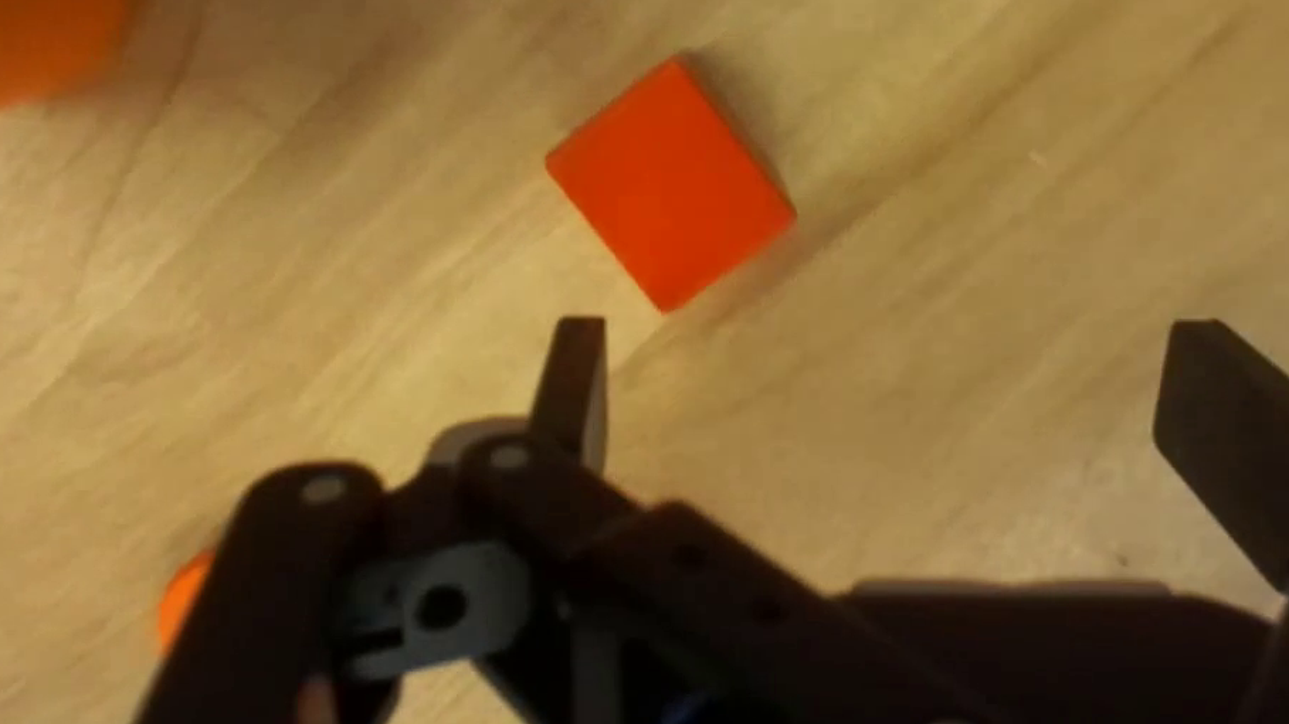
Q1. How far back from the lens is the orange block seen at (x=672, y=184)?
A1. 166 millimetres

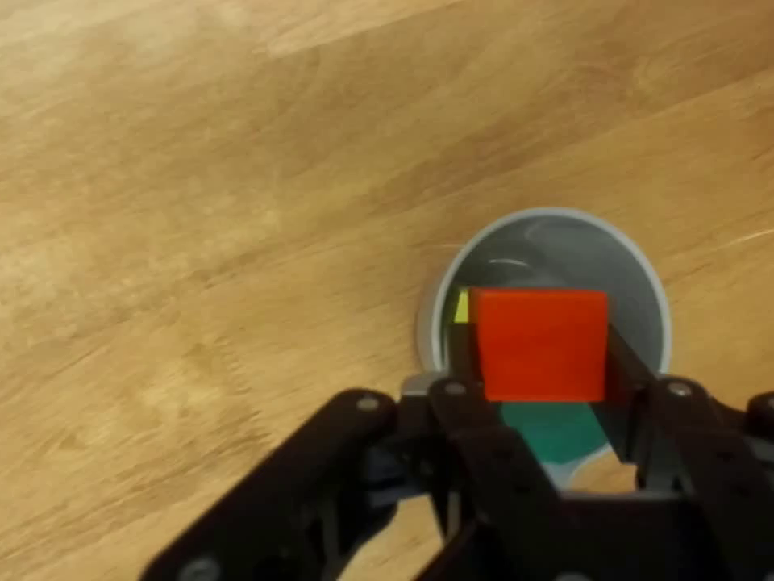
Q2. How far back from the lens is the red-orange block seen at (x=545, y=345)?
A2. 156 millimetres

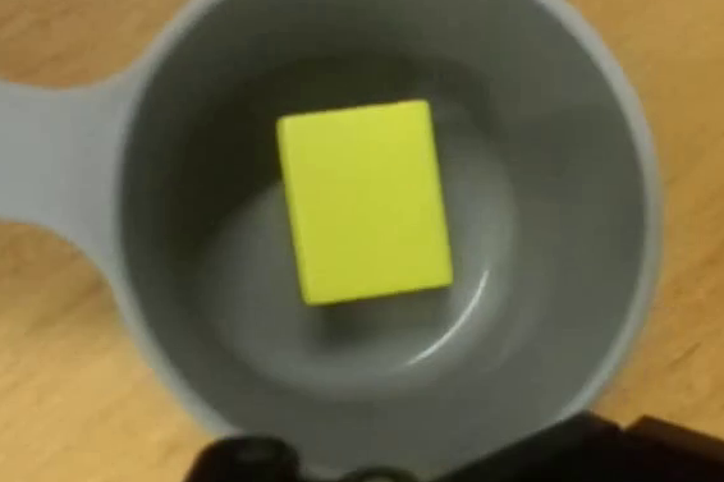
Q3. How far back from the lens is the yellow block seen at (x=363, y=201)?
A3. 164 millimetres

